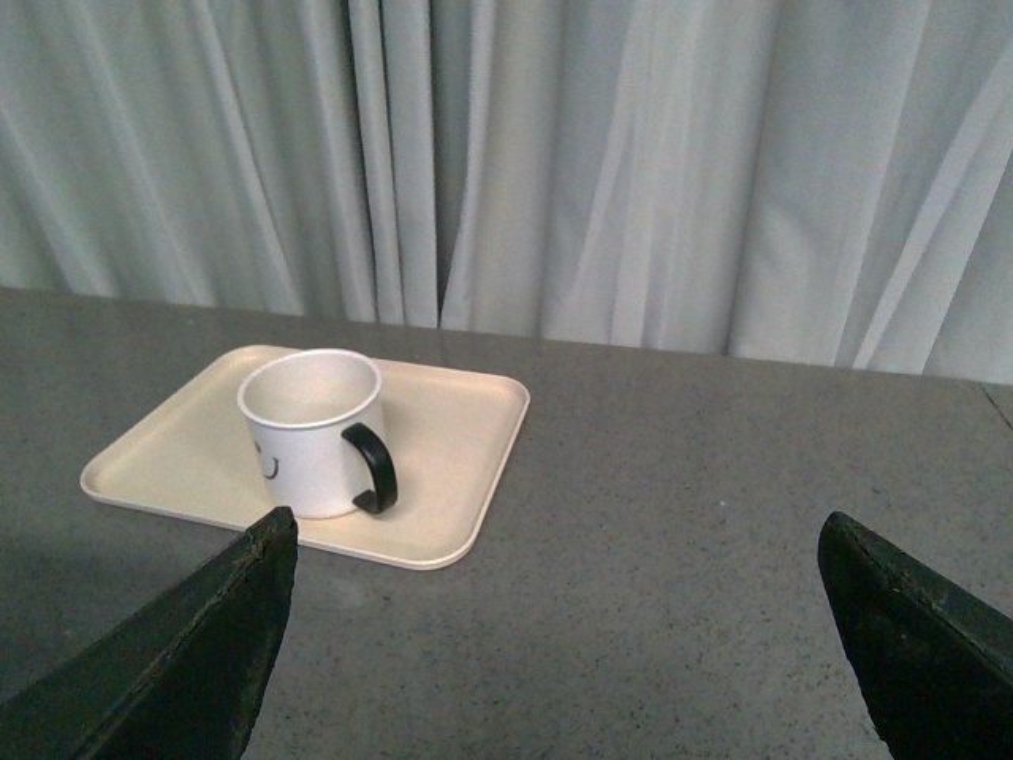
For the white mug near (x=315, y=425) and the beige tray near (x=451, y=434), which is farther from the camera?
Farther: the beige tray

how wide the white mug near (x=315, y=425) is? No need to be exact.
Around 86 mm, I'd say.

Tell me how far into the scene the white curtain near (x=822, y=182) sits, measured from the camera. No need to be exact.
It's roughly 514 mm from the lens.

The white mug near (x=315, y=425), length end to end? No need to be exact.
I make the white mug near (x=315, y=425) about 122 mm.

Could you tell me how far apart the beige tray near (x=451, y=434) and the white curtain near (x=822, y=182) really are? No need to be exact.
Roughly 369 mm in a straight line.

